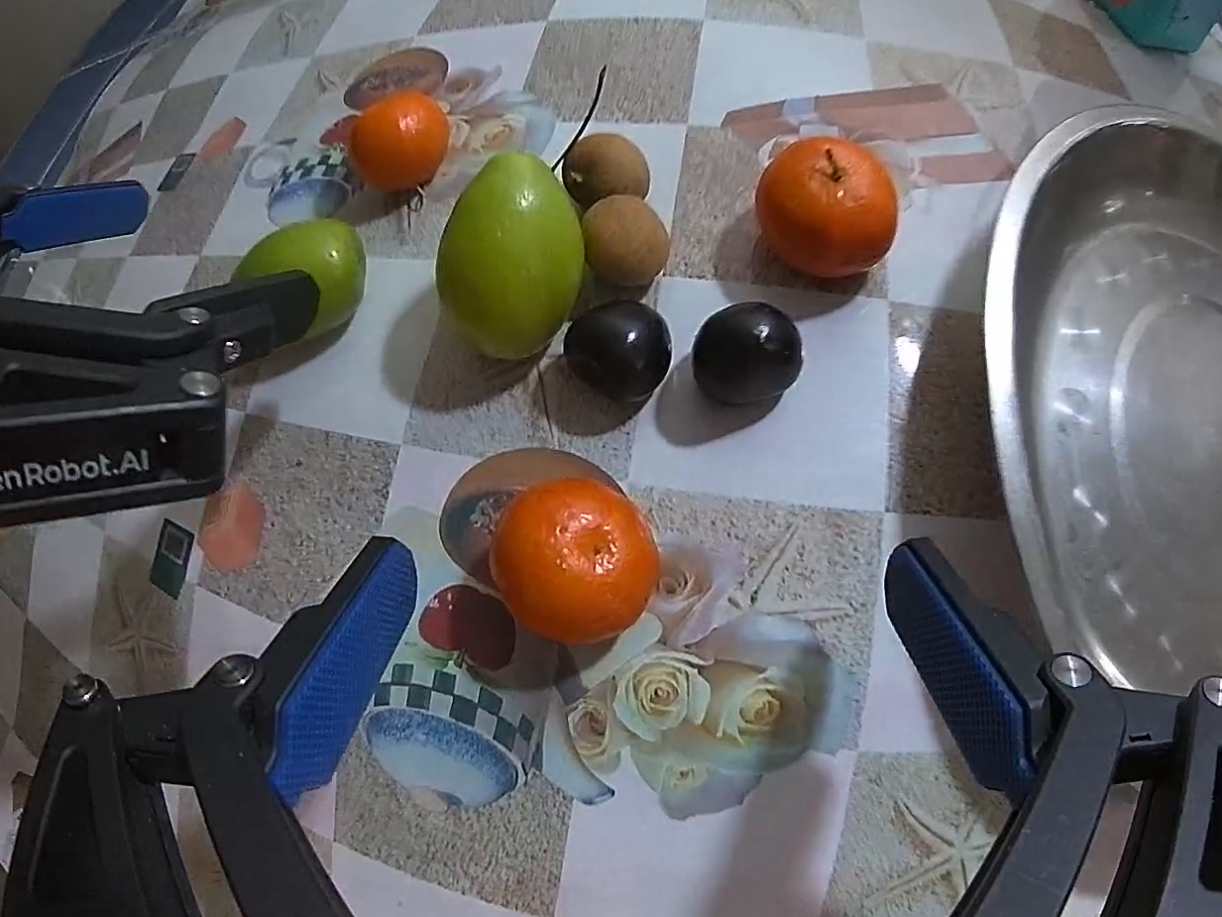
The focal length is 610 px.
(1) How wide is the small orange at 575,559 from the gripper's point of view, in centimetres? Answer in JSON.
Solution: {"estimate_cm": 3.6}
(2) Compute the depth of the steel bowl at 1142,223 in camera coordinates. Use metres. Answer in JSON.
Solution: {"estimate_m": 0.163}
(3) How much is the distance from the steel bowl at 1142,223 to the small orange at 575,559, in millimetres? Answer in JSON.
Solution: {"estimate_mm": 222}
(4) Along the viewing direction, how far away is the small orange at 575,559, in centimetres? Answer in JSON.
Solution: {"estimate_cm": 11.9}
